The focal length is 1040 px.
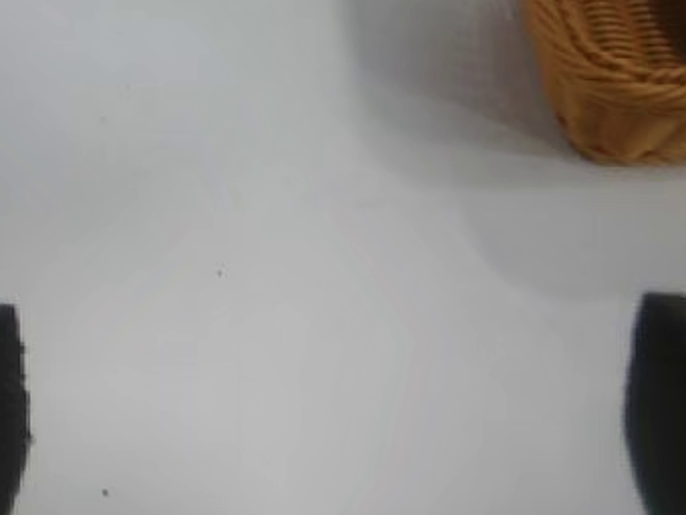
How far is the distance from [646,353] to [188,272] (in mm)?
254

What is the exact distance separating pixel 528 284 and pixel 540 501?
7.9 centimetres

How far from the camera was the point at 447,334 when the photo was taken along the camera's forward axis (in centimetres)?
35.1

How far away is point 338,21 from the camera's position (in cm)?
45.0

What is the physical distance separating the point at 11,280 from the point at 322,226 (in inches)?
4.27

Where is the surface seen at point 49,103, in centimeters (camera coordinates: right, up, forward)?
(-11.5, 6.0, 40.4)

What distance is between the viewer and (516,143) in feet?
1.341

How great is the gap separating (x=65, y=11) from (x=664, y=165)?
10.13 inches

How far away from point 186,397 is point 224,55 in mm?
162

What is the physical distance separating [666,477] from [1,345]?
0.075 metres

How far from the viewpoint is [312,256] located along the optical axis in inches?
14.43

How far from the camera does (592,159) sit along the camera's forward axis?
0.404 m

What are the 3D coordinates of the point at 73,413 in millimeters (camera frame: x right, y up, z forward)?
(-82, -47, 324)

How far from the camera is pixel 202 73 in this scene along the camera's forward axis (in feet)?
1.382

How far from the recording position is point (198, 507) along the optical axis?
30.9cm

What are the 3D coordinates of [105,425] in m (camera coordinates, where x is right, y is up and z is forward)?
(-0.072, -0.050, 0.322)

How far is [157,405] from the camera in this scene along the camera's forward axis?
0.328 m

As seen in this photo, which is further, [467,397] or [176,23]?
[176,23]

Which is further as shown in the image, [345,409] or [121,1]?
[121,1]

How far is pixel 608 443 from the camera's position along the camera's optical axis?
330 millimetres

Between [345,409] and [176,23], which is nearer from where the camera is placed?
[345,409]
